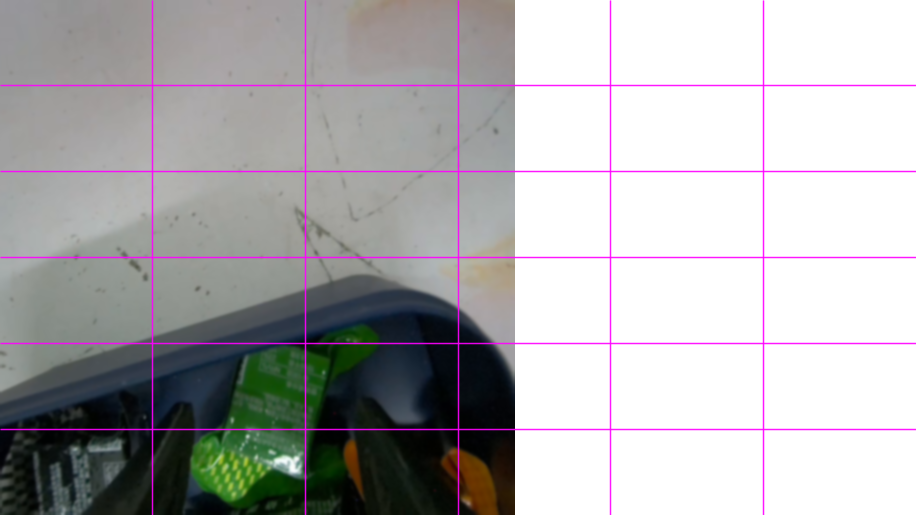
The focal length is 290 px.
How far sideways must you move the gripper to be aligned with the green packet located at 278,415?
right: 0.2 centimetres
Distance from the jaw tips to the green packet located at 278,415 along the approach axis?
0.6 centimetres
